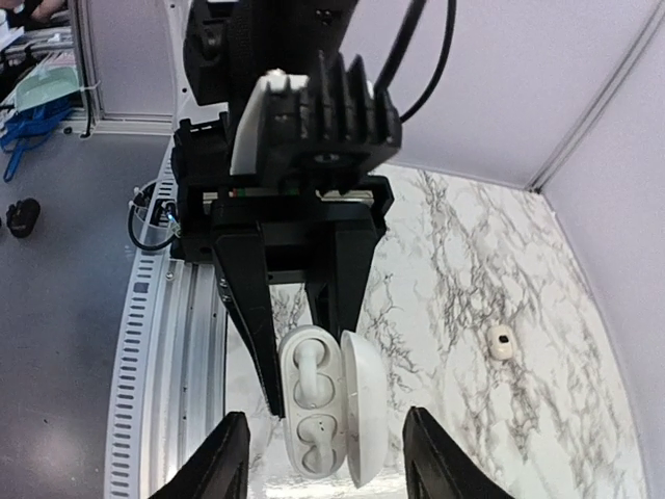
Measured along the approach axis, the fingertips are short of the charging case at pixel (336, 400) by 1.1 inches.
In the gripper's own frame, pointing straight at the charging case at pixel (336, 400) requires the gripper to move down.
